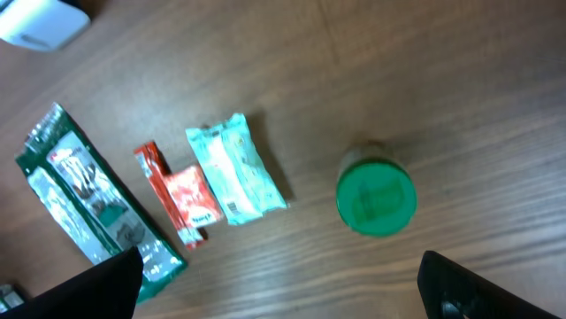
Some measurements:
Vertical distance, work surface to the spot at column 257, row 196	2.6 centimeters
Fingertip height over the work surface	23.7 centimeters
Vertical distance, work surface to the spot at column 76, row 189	1.6 centimeters
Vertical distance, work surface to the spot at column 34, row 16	5.2 centimeters
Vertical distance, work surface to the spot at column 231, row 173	3.0 centimeters
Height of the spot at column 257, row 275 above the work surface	0.0 centimeters
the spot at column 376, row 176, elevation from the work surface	8.3 centimeters
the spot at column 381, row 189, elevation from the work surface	8.3 centimeters
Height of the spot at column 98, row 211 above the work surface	1.5 centimeters
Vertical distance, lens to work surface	31.6 centimeters
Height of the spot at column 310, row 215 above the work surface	0.0 centimeters
